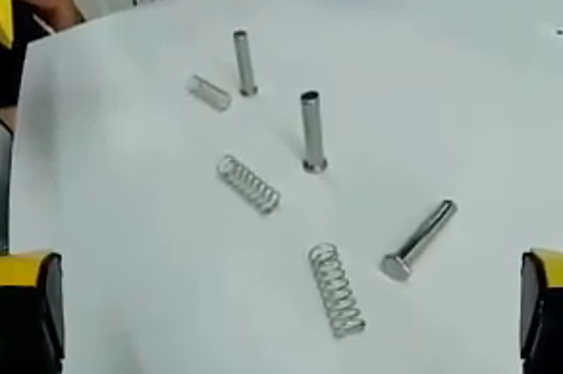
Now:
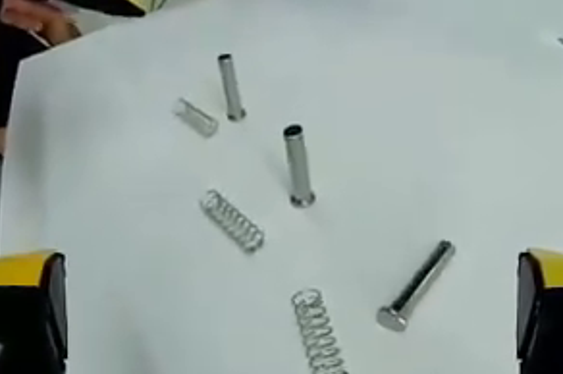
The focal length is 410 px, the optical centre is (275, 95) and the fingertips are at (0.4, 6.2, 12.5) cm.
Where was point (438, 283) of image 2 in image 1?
[439, 237]
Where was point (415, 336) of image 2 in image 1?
[417, 293]
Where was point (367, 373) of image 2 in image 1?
[376, 331]
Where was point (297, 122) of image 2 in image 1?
[314, 88]
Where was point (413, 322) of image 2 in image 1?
[416, 273]
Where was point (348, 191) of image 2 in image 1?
[357, 159]
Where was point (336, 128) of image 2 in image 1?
[345, 103]
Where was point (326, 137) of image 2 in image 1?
[338, 113]
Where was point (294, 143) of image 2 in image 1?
[310, 108]
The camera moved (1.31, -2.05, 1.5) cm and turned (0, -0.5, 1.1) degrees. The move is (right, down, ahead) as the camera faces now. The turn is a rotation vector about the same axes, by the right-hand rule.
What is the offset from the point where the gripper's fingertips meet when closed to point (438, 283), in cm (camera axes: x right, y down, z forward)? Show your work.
Match in image 1: (439, 237)
Lens distortion: too large to triangulate
Estimated depth ≈ 19.4 cm
Right of the camera ≈ 8.8 cm
Down from the camera ≈ 10.3 cm
Offset = (right, down, depth) − fingertips = (8.8, 10.3, 19.4) − (0.4, 6.2, 12.5) = (8.4, 4.1, 6.9) cm
Between the fingers? no
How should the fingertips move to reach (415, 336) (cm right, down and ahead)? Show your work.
Match in image 1: (417, 293)
Lens distortion: too large to triangulate
Estimated depth ≈ 16.9 cm
Right of the camera ≈ 6.9 cm
Down from the camera ≈ 11.9 cm
Offset = (right, down, depth) − fingertips = (6.9, 11.9, 16.9) − (0.4, 6.2, 12.5) = (6.5, 5.7, 4.4) cm
Between the fingers? no
